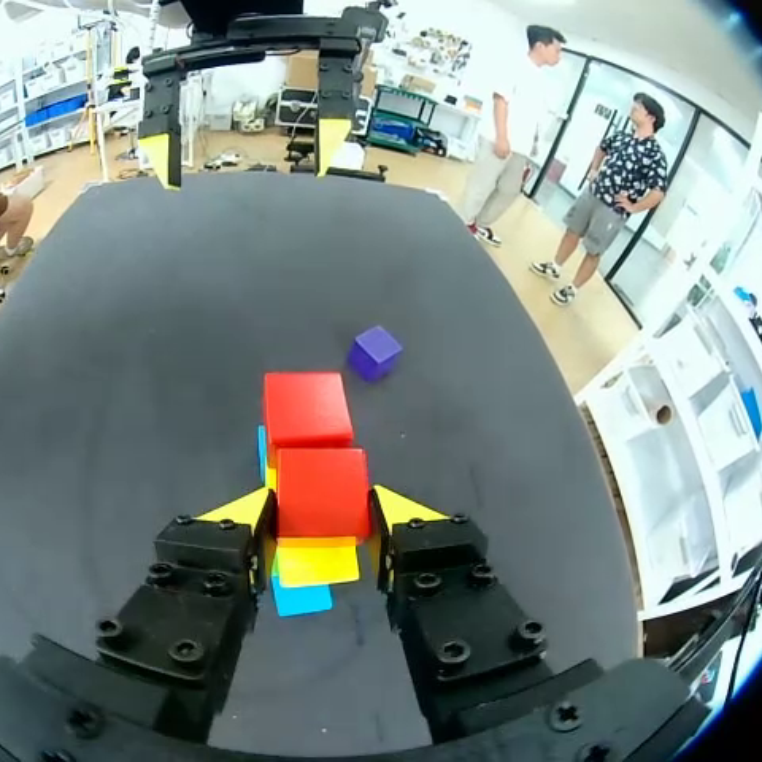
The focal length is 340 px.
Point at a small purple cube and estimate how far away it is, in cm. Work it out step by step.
Location: (375, 350)
Edge pixels: (357, 370), (391, 335)
Apparent span = sqrt((391 - 357)^2 + (370 - 335)^2) = 49 px
Physical span ≈ 4.0 cm
Depth = focal length * physical span / apparent span = 340 * 4.0 / 49 = 27.8 cm
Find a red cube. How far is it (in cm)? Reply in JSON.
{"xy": [321, 483], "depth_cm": 9.8}
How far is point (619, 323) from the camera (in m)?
1.915
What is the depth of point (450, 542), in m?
0.071
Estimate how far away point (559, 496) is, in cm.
23.7
